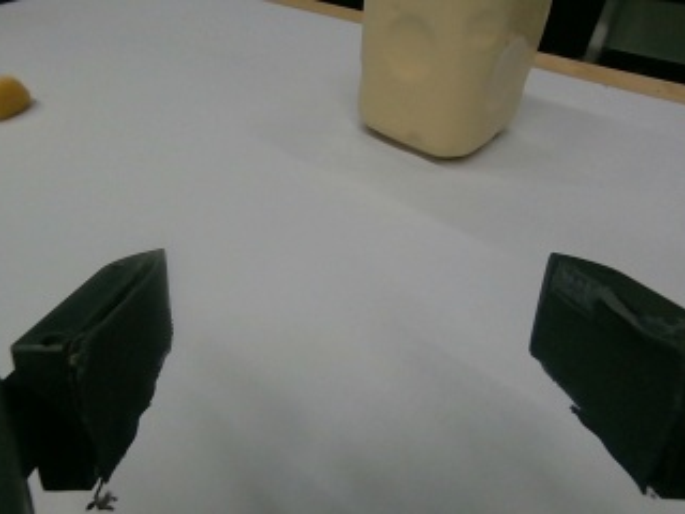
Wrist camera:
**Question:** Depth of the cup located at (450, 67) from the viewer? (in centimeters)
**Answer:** 24.0 centimeters

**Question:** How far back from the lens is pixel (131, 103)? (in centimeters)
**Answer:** 32.8 centimeters

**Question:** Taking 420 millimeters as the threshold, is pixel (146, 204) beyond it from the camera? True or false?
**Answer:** False

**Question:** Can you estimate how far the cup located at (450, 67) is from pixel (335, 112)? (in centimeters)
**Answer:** 10.6 centimeters

